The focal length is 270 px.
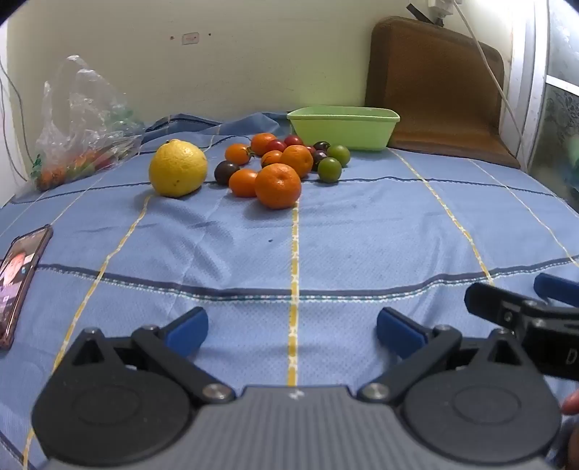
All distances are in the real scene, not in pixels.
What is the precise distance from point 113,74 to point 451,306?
0.670m

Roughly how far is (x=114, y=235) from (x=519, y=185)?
56.2cm

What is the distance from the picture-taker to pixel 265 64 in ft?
1.397

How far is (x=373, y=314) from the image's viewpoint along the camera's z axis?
0.152 meters

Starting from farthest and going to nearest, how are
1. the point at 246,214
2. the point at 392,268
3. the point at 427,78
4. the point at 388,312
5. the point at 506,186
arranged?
1. the point at 427,78
2. the point at 506,186
3. the point at 246,214
4. the point at 392,268
5. the point at 388,312

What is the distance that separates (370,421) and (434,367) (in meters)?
0.034

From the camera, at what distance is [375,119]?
336mm

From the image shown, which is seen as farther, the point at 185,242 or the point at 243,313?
the point at 185,242

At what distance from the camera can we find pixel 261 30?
1.242ft

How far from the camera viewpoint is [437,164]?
0.356 metres

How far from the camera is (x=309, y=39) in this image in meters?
0.397

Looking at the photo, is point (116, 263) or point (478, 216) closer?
point (116, 263)

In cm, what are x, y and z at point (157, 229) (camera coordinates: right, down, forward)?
(-12.4, -1.7, 21.7)

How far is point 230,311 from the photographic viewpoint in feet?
0.502

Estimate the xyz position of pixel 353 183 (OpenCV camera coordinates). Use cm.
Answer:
(6.2, -7.0, 28.3)

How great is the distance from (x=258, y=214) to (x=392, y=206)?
0.126 meters

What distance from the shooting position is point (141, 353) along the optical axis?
0.077 m

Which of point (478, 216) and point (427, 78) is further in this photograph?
point (427, 78)

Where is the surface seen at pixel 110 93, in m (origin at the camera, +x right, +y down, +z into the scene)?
(-0.331, -0.276, 0.333)

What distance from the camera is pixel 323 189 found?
27.1 centimetres

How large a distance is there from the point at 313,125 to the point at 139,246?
287 millimetres

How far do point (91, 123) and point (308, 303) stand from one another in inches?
19.06

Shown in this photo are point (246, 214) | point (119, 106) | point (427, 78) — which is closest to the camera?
point (246, 214)
